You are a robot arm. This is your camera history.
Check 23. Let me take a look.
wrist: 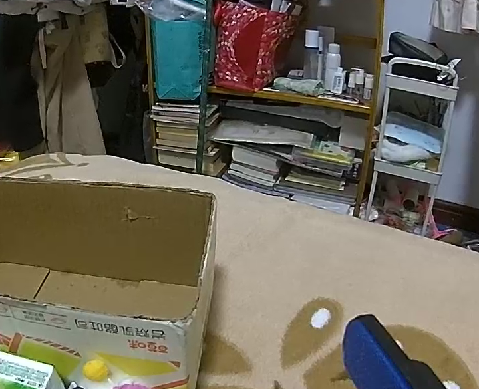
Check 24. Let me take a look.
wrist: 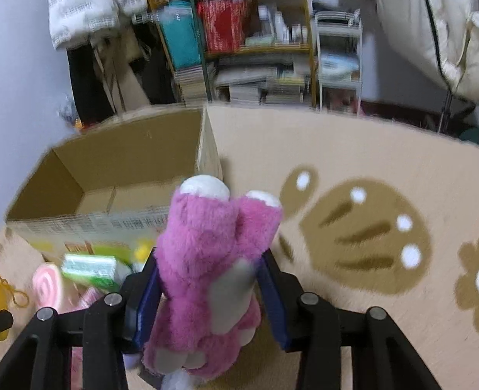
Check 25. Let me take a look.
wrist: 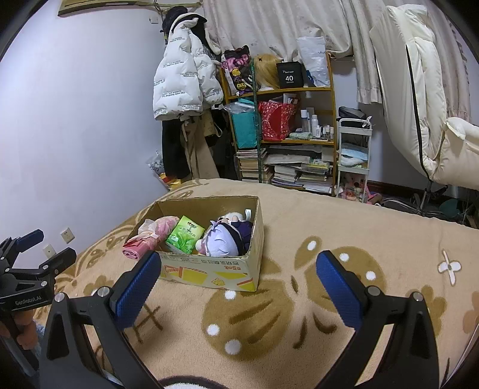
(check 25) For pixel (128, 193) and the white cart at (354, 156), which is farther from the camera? pixel (128, 193)
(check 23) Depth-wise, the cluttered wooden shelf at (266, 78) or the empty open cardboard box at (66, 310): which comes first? empty open cardboard box
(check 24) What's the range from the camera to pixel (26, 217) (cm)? 20.8
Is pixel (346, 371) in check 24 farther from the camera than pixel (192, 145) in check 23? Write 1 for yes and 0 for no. 0
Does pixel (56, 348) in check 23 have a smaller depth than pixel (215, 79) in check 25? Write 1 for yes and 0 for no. 1
